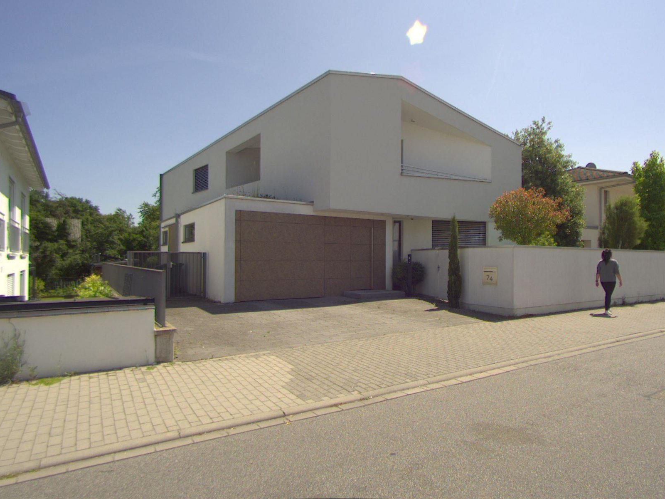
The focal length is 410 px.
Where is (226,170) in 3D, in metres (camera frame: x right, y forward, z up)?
(-4.52, 17.55, 3.21)

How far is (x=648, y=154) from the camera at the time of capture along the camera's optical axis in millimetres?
16176

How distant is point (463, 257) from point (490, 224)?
223 inches

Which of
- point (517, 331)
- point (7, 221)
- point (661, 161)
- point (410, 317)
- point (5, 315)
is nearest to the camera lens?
point (5, 315)

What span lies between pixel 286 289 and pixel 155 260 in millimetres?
3921

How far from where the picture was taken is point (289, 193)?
539 inches

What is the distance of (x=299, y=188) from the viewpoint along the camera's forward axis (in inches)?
523

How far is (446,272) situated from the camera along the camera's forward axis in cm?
1171

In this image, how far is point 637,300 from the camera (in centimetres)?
1353

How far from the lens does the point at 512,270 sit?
33.8 feet

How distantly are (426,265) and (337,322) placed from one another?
6100mm

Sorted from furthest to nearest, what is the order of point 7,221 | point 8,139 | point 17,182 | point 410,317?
point 17,182
point 7,221
point 8,139
point 410,317

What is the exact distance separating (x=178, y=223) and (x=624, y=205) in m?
16.3

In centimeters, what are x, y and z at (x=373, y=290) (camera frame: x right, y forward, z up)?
(131, 1293, -123)

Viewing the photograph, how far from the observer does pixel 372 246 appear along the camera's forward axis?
46.5 feet

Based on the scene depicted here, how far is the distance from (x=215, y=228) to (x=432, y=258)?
274 inches

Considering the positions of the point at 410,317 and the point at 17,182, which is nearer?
the point at 410,317

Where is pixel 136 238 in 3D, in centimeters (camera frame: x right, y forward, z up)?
(-1686, 3565, 90)

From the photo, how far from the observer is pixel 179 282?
12.5 metres

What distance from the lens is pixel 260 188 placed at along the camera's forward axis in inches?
595

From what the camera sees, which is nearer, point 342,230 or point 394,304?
point 394,304

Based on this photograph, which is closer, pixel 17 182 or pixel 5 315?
pixel 5 315

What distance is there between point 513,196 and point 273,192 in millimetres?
8087
